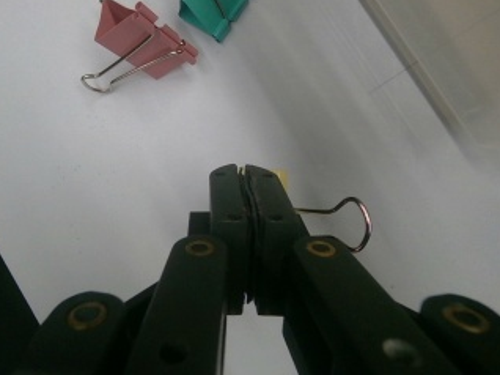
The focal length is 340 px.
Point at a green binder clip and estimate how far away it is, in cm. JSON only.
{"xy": [209, 13], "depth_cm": 17.0}
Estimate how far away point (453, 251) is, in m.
0.169
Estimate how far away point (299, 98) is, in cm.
17.9
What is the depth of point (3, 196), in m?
0.184
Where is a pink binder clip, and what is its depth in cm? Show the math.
Location: (145, 44)
Endpoints: (96, 41), (183, 63)
Span in the image = √((183 − 96)² + (63 − 41)²) = 90 px
Real span ≈ 4.2 cm
Depth = focal length × real span ÷ span in the image = 340 × 4.2 ÷ 90 = 15.9 cm
